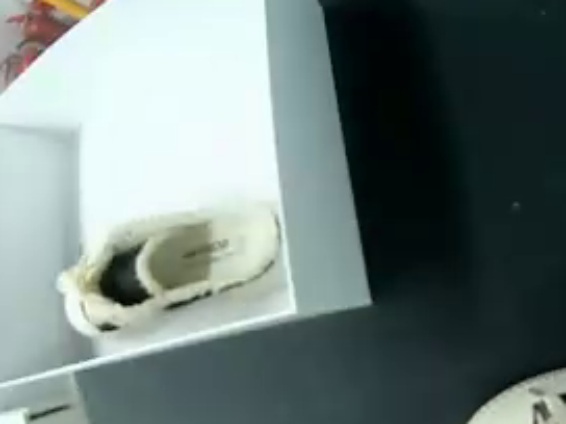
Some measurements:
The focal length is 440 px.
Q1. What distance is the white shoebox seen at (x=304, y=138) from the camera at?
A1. roughly 27.6 centimetres

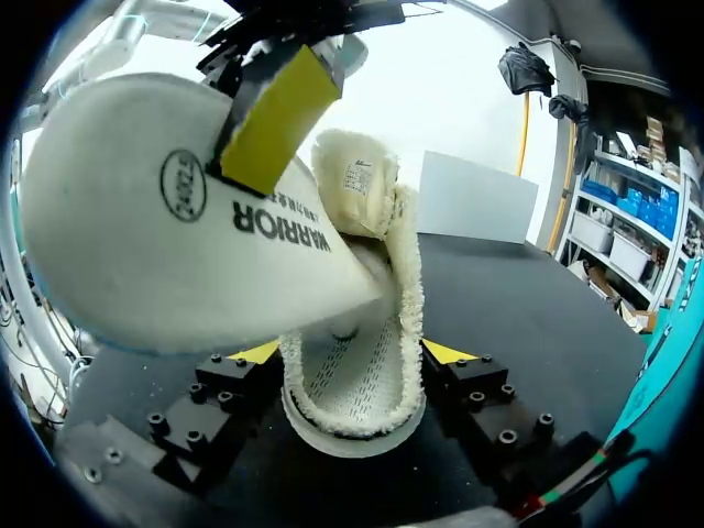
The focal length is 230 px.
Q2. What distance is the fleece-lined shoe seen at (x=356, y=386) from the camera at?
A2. roughly 10.3 centimetres

